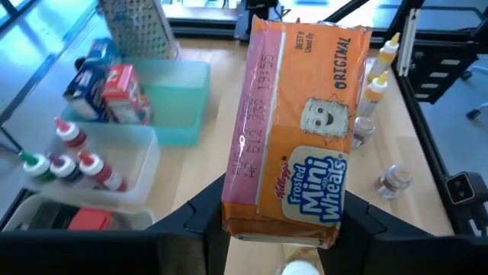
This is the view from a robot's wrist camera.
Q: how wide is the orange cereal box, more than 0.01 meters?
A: yes
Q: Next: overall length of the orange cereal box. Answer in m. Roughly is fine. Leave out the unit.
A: 0.07
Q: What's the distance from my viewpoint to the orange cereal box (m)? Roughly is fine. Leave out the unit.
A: 0.07
